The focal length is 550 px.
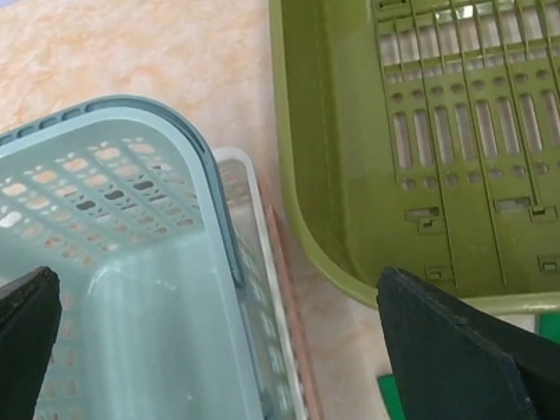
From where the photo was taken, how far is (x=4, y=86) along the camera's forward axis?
58.5 centimetres

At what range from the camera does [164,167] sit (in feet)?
1.07

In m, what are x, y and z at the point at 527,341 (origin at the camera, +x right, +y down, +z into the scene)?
(0.042, 0.023, 0.097)

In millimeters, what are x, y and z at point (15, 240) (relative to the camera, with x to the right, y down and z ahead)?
(-180, 21, 356)

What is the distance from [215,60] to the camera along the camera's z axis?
53.0cm

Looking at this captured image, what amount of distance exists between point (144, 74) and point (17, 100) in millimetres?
155

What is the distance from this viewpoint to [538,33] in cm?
44.4

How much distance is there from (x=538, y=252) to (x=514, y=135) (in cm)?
9.2

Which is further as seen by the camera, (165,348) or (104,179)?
(165,348)

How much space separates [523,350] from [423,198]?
0.34 m

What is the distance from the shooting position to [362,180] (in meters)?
0.44

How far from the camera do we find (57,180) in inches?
12.61

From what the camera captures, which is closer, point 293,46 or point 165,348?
point 293,46

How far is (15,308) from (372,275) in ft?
1.09

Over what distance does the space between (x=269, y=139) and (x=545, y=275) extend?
0.24 meters

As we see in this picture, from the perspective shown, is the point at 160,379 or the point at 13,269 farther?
the point at 160,379

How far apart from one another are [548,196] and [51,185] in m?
0.34

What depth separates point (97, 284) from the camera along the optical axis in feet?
1.43

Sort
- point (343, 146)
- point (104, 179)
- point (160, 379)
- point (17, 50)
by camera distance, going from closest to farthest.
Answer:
point (104, 179) < point (160, 379) < point (343, 146) < point (17, 50)

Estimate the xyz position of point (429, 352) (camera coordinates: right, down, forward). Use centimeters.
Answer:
(3.1, 3.0, 11.7)

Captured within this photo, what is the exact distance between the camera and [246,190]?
37.0cm

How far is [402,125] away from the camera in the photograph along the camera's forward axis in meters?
0.45

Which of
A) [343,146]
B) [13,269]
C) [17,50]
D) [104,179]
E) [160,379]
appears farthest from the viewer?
[17,50]
